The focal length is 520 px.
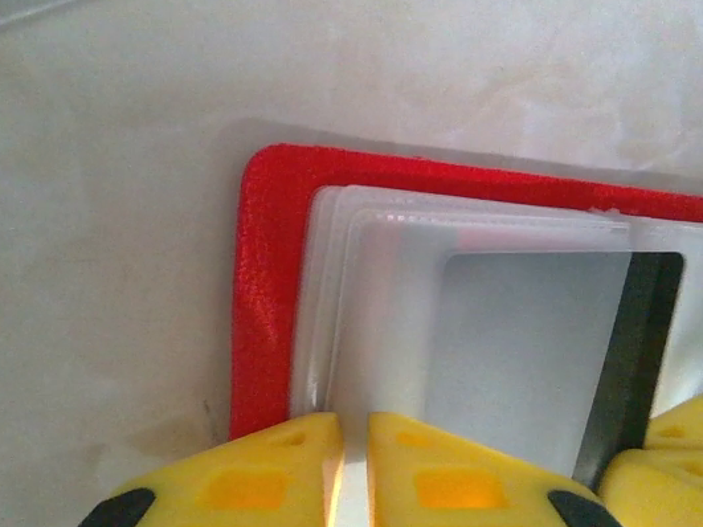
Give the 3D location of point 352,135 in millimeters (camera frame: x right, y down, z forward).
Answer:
(0, -21, 85)

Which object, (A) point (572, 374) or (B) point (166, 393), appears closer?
(B) point (166, 393)

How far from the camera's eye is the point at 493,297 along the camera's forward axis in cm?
10.1

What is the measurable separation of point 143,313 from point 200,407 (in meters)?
0.020

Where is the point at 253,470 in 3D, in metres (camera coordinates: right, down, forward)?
(-0.013, 0.028, 0.072)

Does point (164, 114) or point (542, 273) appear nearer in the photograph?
point (164, 114)

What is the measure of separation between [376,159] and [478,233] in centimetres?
2.3

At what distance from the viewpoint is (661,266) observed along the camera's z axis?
0.367ft

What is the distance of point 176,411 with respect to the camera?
0.281 feet

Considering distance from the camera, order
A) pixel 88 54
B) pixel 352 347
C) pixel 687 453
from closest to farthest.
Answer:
pixel 88 54 → pixel 352 347 → pixel 687 453

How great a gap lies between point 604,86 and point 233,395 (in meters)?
0.094

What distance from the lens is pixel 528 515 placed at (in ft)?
0.198

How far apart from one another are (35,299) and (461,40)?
78 millimetres

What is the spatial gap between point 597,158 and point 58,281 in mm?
104

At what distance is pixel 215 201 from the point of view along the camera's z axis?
0.078 metres

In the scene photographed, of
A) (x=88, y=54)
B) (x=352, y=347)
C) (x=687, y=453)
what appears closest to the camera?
(x=88, y=54)

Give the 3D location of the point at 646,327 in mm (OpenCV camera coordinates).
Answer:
(63, 14, 111)

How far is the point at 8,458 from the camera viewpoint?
76 mm

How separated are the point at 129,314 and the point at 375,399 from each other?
43 mm

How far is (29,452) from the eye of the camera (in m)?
0.077

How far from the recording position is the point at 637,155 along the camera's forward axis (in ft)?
0.380

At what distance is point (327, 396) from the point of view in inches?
3.56

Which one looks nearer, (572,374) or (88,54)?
(88,54)
